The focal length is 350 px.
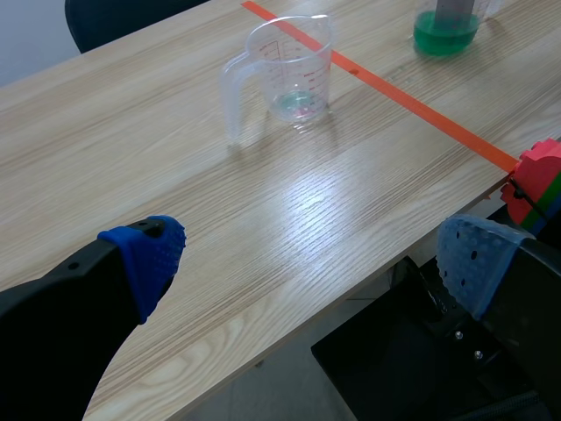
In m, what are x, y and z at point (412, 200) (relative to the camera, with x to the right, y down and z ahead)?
(0.120, -0.016, 0.319)

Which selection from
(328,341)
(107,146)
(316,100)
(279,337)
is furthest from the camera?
(328,341)

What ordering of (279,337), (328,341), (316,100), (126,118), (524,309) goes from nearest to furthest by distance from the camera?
(524,309) < (279,337) < (316,100) < (126,118) < (328,341)

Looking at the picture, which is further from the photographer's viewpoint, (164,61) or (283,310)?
(164,61)

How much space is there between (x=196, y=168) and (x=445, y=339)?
38.2cm

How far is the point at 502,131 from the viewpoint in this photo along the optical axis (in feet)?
1.162

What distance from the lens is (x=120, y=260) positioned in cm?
8.5

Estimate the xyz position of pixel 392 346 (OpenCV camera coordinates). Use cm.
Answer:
(14.8, 17.6, 46.5)

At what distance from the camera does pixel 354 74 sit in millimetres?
442

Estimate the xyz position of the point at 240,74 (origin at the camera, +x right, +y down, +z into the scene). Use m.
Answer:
(-0.043, -0.143, 0.343)

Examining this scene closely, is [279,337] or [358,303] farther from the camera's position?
[358,303]

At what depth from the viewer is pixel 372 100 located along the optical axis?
408mm

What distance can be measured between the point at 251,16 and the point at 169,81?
200mm

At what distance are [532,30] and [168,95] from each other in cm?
49.2

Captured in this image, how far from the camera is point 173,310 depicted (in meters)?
0.287

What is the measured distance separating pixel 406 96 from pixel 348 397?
1.274 feet

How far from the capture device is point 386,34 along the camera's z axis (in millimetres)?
488

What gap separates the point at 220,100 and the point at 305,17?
14.6 centimetres

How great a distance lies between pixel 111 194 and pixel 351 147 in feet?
0.869

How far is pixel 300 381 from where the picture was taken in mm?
911

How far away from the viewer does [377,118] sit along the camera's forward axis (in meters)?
0.388

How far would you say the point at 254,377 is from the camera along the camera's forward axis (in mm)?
931

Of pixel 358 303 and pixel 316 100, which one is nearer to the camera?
pixel 316 100
